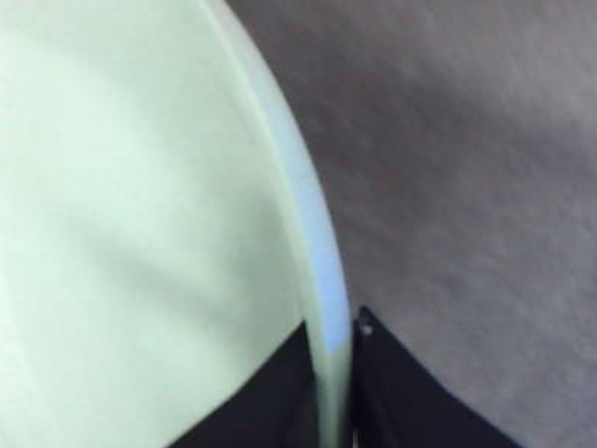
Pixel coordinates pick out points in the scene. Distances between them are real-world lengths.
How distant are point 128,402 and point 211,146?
3.23 inches

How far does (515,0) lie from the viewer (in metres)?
0.284

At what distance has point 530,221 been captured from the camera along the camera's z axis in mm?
274

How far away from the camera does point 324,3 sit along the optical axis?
32.9 centimetres

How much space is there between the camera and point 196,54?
0.459 ft

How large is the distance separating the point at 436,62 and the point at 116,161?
0.171m

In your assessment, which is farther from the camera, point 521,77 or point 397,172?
point 397,172

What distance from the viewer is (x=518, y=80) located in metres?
0.280

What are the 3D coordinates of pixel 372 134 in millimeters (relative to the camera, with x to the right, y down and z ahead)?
(34, -41, 312)

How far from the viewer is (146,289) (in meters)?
0.182

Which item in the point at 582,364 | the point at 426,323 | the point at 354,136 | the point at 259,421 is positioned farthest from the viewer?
the point at 354,136

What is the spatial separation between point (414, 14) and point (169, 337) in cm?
19.7

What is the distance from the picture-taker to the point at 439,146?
0.969ft

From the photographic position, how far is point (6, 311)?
222 millimetres

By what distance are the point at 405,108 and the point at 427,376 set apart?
218 millimetres

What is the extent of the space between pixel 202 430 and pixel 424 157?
228 mm

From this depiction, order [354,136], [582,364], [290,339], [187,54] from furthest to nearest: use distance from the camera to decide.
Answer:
1. [354,136]
2. [582,364]
3. [187,54]
4. [290,339]

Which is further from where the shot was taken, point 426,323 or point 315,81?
point 315,81

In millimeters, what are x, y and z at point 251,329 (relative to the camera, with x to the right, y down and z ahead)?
(-10, 24, 156)

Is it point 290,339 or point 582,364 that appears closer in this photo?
point 290,339

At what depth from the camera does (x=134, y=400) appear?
0.190m

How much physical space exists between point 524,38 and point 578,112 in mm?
40

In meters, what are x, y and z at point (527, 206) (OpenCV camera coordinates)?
(0.094, -0.007, 0.275)
